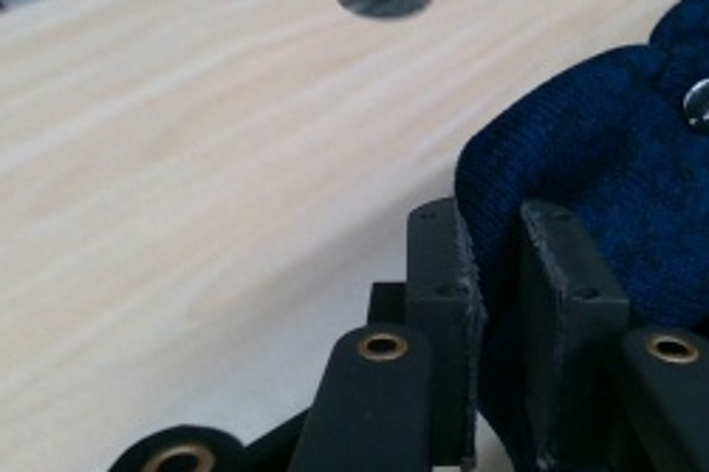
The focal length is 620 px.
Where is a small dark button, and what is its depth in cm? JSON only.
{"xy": [707, 100], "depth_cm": 12.3}
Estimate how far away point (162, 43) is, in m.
0.268
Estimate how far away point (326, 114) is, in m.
0.252
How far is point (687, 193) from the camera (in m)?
0.110
